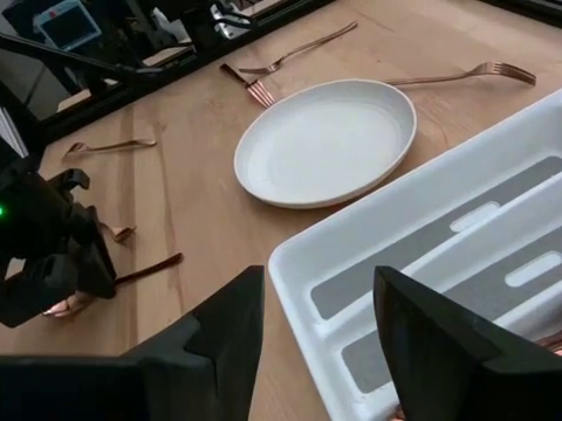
Q: Estimate depth: the surface at (x=305, y=124). Answer in cm. A rough figure will do. Return JSON.
A: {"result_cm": 45}
Q: Estimate the distance from the camera to the surface at (x=472, y=266). Answer in cm. A rough figure will do. Return JSON.
A: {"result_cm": 26}
Q: How far is the surface at (x=459, y=329) from where the picture was taken? Answer in cm. A rough figure will do. Return JSON.
A: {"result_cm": 7}
Q: Give me the depth of the surface at (x=410, y=84). Answer in cm. A rough figure will do. Return JSON.
A: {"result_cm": 44}
Q: Quick one: depth of the surface at (x=118, y=206)? Answer in cm. A rough figure will do. Return JSON.
A: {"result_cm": 49}
Q: Estimate depth: the surface at (x=348, y=170). Answer in cm. A rough figure will do. Return JSON.
A: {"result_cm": 38}
Q: distance from camera to the surface at (x=241, y=170)? Answer in cm. A rough figure will do. Return JSON.
A: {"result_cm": 42}
